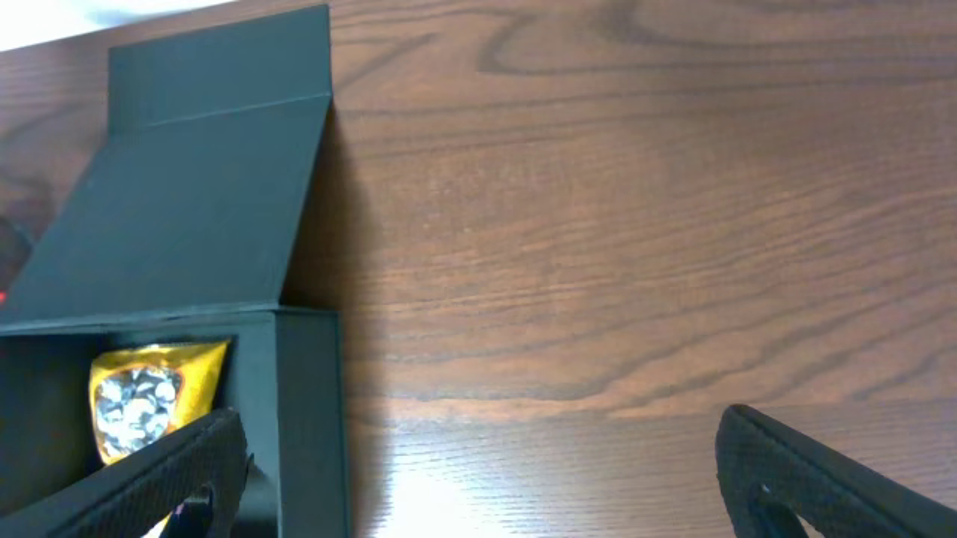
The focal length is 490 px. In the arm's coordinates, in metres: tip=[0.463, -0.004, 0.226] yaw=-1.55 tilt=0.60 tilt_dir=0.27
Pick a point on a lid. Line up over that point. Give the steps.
Lid: pixel (168, 241)
Spot straight below the gripper: (535, 369)
Error right in the image ≈ -0.235 m
Error up in the image ≈ 0.083 m
Image right, in the arm's axes = (cos(yaw), sin(yaw)) = (cos(-1.55), sin(-1.55)) = (0.021, -1.000)
Image up, in the arm's axes = (-sin(yaw), cos(yaw)) = (1.000, 0.021)
Move = error right × image right + error up × image up = -0.235 × (0.021, -1.000) + 0.083 × (1.000, 0.021) = (0.078, 0.237) m
New position = tip + move = (0.463, -0.004) + (0.078, 0.237) = (0.541, 0.233) m
Distance to move = √(0.078² + 0.237²) = 0.250 m
Already lined up (within 0.02 m)? 0.250 ≥ 0.02, so no
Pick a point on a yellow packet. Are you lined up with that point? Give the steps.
Yellow packet: pixel (154, 380)
Spot straight below the gripper: (535, 369)
Error right in the image ≈ -0.258 m
Error up in the image ≈ -0.009 m
Image right, in the arm's axes = (cos(yaw), sin(yaw)) = (cos(-1.55), sin(-1.55)) = (0.021, -1.000)
Image up, in the arm's axes = (-sin(yaw), cos(yaw)) = (1.000, 0.021)
Move = error right × image right + error up × image up = -0.258 × (0.021, -1.000) + (-0.009) × (1.000, 0.021) = (-0.014, 0.258) m
New position = tip + move = (0.463, -0.004) + (-0.014, 0.258) = (0.449, 0.254) m
Distance to move = √((-0.014)² + 0.258²) = 0.258 m
Lined up (within 0.02 m)? 0.258 ≥ 0.02, so no
